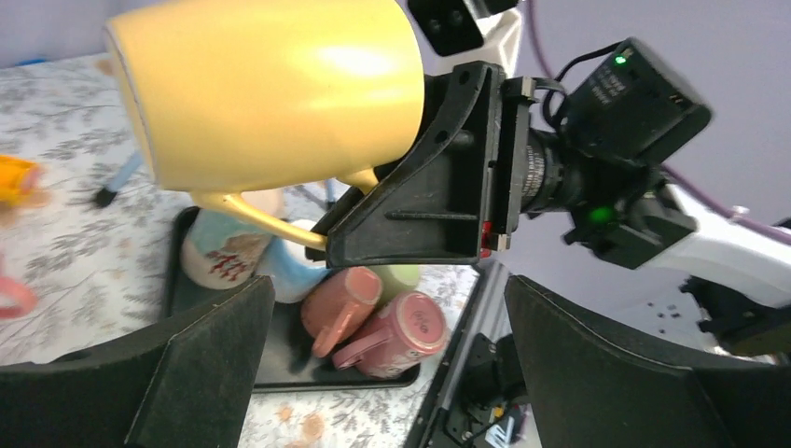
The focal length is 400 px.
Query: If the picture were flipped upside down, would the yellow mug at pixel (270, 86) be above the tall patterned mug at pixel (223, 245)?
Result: No.
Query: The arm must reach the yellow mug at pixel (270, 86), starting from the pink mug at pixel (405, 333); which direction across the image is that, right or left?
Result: Left.
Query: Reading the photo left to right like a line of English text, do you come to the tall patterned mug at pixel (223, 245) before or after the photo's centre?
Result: Before.
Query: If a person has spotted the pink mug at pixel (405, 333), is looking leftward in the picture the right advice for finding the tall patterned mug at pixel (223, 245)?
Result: Yes.
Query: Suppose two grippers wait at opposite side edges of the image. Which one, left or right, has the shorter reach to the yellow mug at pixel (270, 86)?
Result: Left.
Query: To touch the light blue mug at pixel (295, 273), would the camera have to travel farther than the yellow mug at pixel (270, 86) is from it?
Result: Yes.
